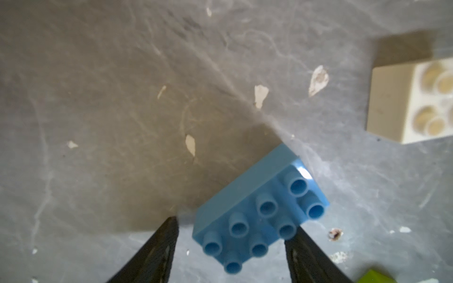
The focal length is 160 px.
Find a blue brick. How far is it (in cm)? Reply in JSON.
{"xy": [255, 212], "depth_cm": 7.5}
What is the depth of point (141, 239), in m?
0.100
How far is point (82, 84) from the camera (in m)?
0.072
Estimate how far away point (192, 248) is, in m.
0.105
